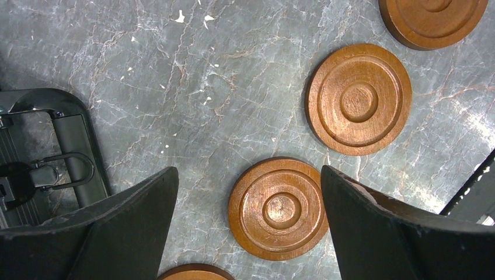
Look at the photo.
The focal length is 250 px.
hand lateral shift for the brown wooden coaster at (277, 217): 29 mm to the right.
